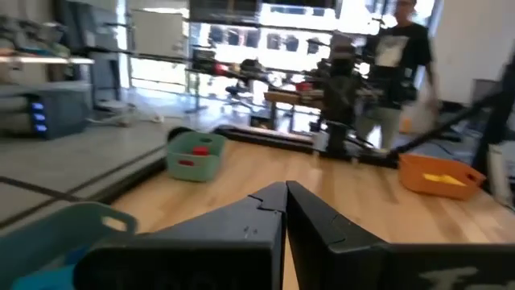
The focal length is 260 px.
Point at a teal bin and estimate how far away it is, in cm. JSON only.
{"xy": [191, 167], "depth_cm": 50.6}
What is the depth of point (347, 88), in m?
0.539
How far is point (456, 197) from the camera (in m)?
0.570
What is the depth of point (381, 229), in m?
0.428
